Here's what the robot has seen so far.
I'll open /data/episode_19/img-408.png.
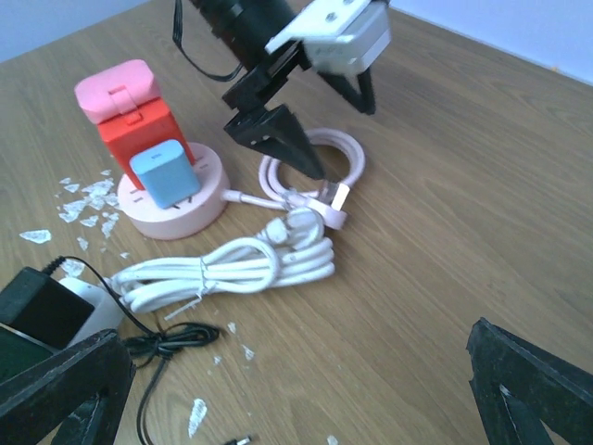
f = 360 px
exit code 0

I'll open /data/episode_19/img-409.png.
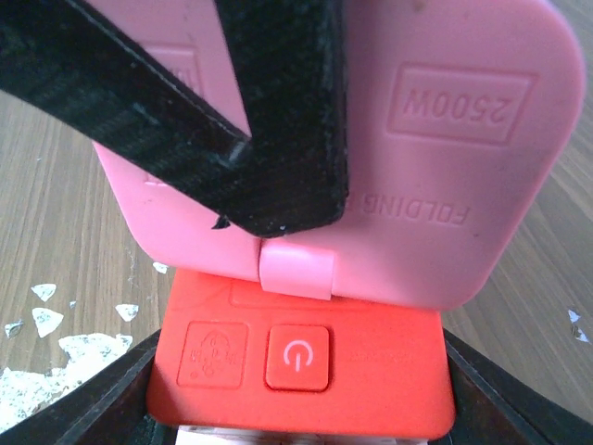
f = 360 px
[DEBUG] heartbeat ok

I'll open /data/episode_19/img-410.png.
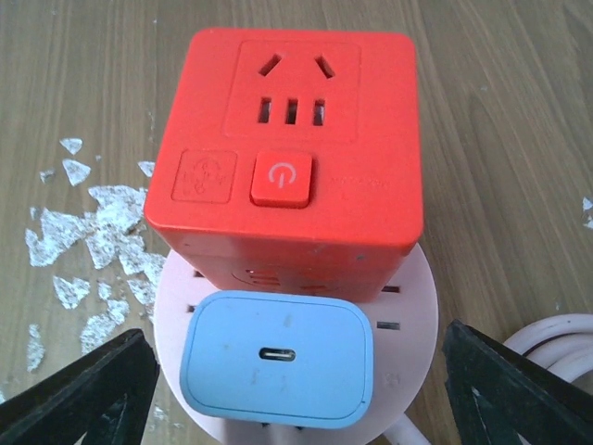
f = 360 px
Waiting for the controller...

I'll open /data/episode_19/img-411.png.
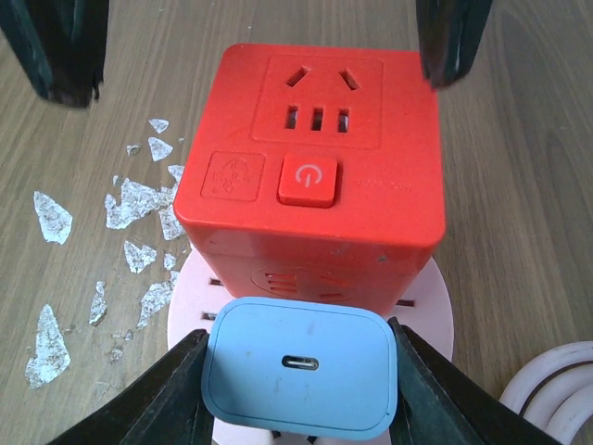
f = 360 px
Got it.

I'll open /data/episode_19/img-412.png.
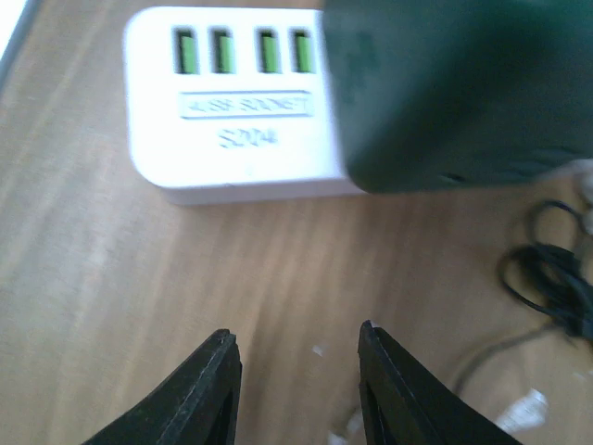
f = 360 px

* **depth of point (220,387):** 7.5 cm.
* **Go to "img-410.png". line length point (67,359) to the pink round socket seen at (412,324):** 14.1 cm.
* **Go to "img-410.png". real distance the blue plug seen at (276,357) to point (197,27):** 20.8 cm.
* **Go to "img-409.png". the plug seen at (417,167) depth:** 5.0 cm.
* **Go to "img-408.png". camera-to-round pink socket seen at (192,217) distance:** 31.7 cm.
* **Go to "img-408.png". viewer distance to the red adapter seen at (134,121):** 29.5 cm.
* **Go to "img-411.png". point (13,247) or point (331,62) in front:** Point (331,62).
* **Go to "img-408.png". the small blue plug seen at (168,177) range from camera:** 29.6 cm.
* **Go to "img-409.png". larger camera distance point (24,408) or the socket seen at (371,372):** Point (24,408).
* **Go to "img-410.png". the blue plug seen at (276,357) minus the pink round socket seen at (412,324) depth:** -4.0 cm.
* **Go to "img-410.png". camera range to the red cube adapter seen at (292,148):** 8.0 cm.
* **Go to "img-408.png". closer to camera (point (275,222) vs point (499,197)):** Point (275,222).
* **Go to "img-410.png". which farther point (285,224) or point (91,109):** Point (91,109).
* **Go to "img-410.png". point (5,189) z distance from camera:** 18.2 cm.
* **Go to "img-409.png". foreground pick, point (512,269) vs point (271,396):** Point (271,396).
